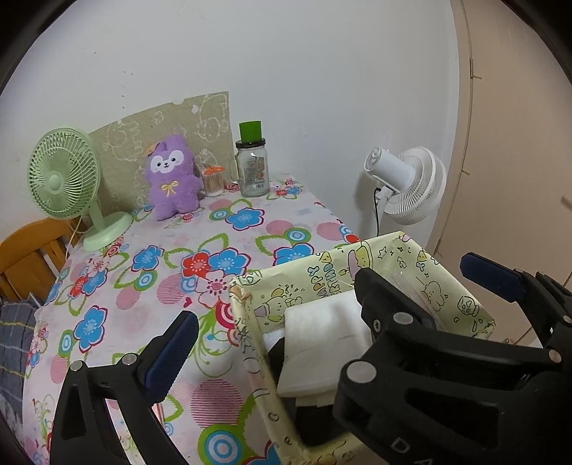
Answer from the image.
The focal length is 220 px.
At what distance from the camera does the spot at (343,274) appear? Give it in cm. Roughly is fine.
22 centimetres
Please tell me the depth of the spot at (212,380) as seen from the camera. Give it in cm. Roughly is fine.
20 centimetres
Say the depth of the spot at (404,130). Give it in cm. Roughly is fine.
72 centimetres
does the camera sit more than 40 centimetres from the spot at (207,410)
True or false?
false
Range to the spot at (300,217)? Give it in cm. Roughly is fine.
45 centimetres
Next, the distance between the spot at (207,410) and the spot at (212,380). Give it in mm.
36 millimetres
